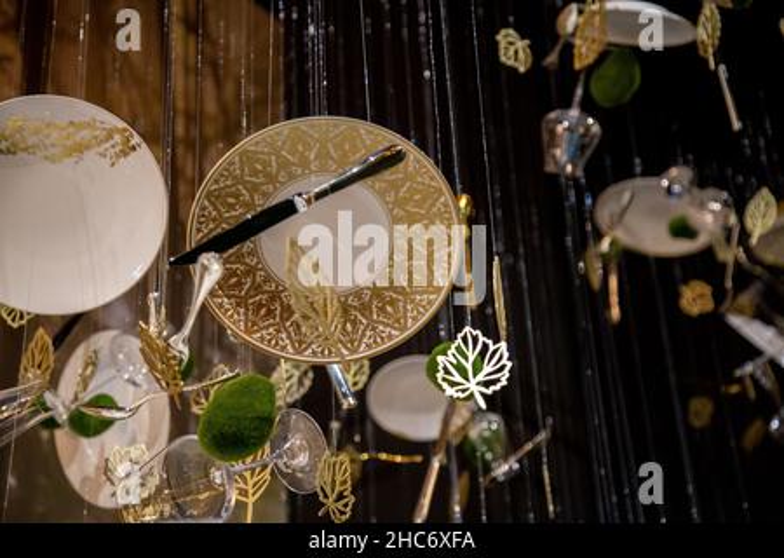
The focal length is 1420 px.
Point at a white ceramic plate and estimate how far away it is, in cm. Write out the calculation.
Position in the image: (117, 435)
Edge pixels: (98, 506), (114, 332)
Span in pixels = √((114 − 98)² + (506 − 332)²) = 175 px
Physical span ≈ 19.7 cm
Depth = focal length × physical span ÷ span in pixels = 1420 × 19.7 ÷ 175 = 159.9 cm
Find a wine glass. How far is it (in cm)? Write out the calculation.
Position in the image: (213, 478)
Edge pixels: (119, 503), (326, 443)
Span in pixels = √((326 − 119)² + (503 − 443)²) = 216 px
Physical span ≈ 21.9 cm
Depth = focal length × physical span ÷ span in pixels = 1420 × 21.9 ÷ 216 = 144.0 cm
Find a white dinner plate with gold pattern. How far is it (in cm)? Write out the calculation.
Position in the image: (342, 229)
Edge pixels: (199, 190), (450, 288)
Span in pixels = √((450 − 199)² + (288 − 190)²) = 269 px
Physical span ≈ 28.8 cm
Depth = focal length × physical span ÷ span in pixels = 1420 × 28.8 ÷ 269 = 152.0 cm
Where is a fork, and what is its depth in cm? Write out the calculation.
Position in the image: (147, 400)
Edge pixels: (82, 412), (239, 374)
Span in pixels = √((239 − 82)² + (412 − 374)²) = 162 px
Physical span ≈ 16.7 cm
Depth = focal length × physical span ÷ span in pixels = 1420 × 16.7 ÷ 162 = 146.4 cm
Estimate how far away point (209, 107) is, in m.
1.736
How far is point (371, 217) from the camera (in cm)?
154.5
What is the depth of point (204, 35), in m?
1.749
